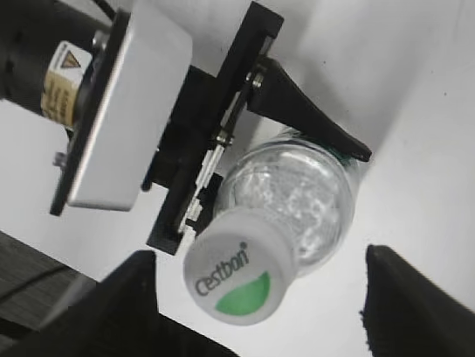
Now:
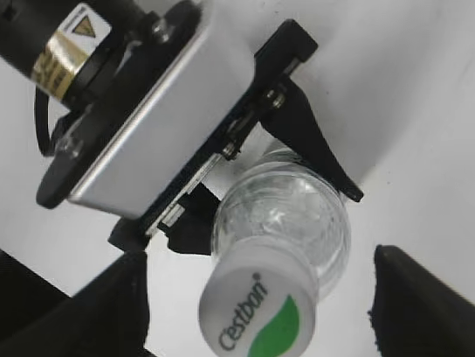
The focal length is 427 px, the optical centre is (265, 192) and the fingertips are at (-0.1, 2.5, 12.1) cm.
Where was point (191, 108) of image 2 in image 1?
[142, 100]
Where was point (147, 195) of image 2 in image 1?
[129, 185]
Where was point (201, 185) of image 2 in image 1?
[216, 177]
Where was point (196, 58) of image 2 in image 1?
[129, 55]
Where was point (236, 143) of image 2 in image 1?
[228, 130]
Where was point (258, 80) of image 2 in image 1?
[236, 67]
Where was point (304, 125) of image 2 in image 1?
[285, 97]
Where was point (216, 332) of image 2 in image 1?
[194, 278]
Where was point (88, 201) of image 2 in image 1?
[82, 202]
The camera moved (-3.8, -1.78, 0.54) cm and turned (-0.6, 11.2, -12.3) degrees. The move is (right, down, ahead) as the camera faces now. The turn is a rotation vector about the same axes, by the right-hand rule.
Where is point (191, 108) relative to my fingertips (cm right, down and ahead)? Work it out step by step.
In image 1: (142, 100)
Lens distortion: small
Corrected for the turn = (142, 100) rotated by (0.6, -11.2, 12.3) degrees = (71, 53)
Shift in x = 71 - 191 = -120 px
Pixels from centre = 71 - 265 = -194 px
Depth = (focal length * move right - pixels from centre * move ahead) / shift = (427 * (-3.8) - (-194) * 0.54) / (-120) = (-1622.6 - (-104.76)) / (-120) = -1517.84 / (-120) = 12.6 cm
Right of the camera = (x - centre x) * depth / focal length = (191 - 265) * 12.6 / 427 = -2.2 cm
Down from the camera = (y - centre y) * depth / focal length = (108 - 192) * 12.6 / 427 = -2.5 cm
From the fingertips = (right, down, depth) - fingertips = (-2.2, -2.5, 12.6) - (-0.1, 2.5, 12.1) = (-2.1, -5.0, 0.5) cm
If I closed now, would that point be between the fingertips? no
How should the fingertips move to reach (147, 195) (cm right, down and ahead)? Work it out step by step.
In image 1: (129, 185)
Lens distortion: small
Corrected for the turn = (129, 185) rotated by (0.6, -11.2, 12.3) degrees = (36, 139)
Shift in x = 36 - 147 = -111 px
Pixels from centre = 36 - 265 = -229 px
Depth = (focal length * move right - pixels from centre * move ahead) / shift = (427 * (-3.8) - (-229) * 0.54) / (-111) = (-1622.6 - (-123.66)) / (-111) = -1498.94 / (-111) = 13.5 cm
Right of the camera = (x - centre x) * depth / focal length = (147 - 265) * 13.5 / 427 = -3.7 cm
Down from the camera = (y - centre y) * depth / focal length = (195 - 192) * 13.5 / 427 = 0.1 cm
From the fingertips = (right, down, depth) - fingertips = (-3.7, 0.1, 13.5) - (-0.1, 2.5, 12.1) = (-3.6, -2.4, 1.4) cm
If I closed now, would that point be between the fingertips? no
